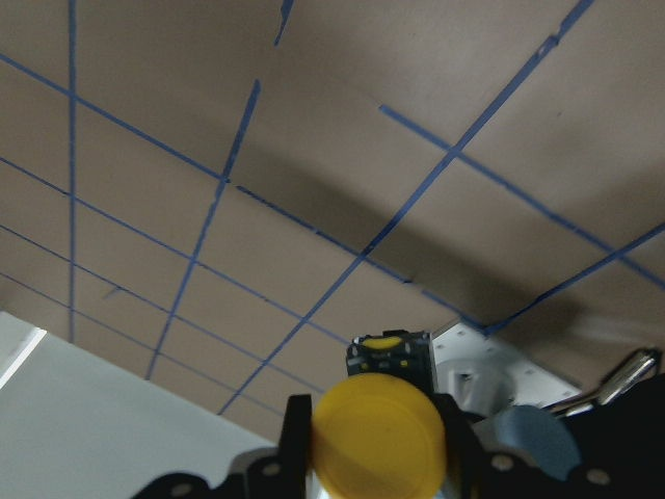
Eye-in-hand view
### What's the distance from my viewpoint to the point at (130,53) (mm)? Just the number.
599

### How far is the point at (9,256) away from the point at (401,93) (mm)? Just the number.
1018

### Which one's further back, the point at (91,195) or the point at (392,100)?
point at (91,195)

### Which of the point at (234,393) or the point at (401,93) is the shorter distance from the camera?
point at (401,93)

